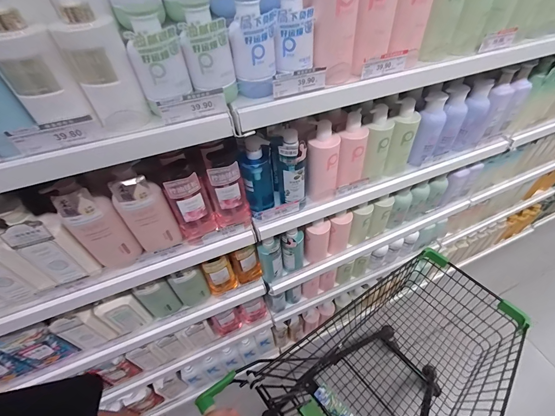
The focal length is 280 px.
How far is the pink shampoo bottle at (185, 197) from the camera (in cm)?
60.2
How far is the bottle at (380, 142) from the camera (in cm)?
73.4
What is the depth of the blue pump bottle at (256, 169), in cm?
65.9
